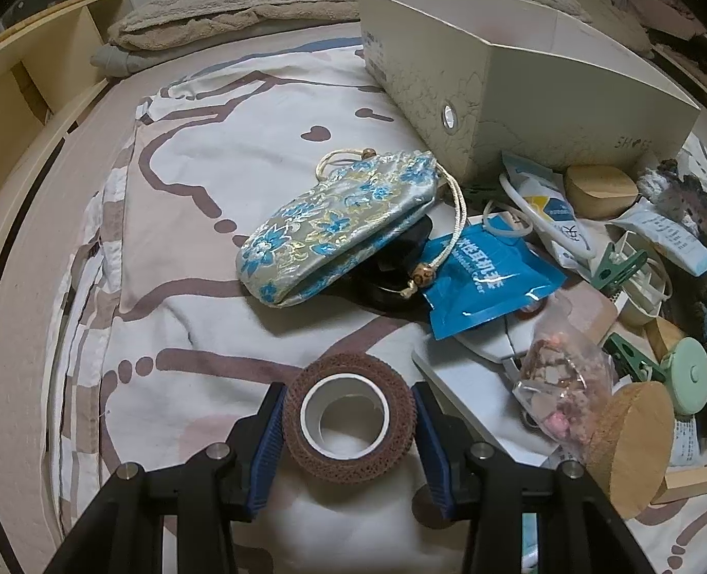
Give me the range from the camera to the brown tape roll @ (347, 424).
It's about 12.4 cm away.
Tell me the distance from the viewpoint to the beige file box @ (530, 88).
Around 13.2 cm.
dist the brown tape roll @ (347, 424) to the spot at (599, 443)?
I'd say 11.1 cm.
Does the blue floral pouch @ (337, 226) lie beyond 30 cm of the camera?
Nope
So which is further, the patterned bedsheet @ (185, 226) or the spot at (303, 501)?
I'd go with the patterned bedsheet @ (185, 226).
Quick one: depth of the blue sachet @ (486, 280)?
That's 12.8 cm.
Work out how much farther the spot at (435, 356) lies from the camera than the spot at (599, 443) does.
Approximately 5.3 cm.
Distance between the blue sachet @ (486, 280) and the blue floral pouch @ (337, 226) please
Somewhere around 7.0 cm.
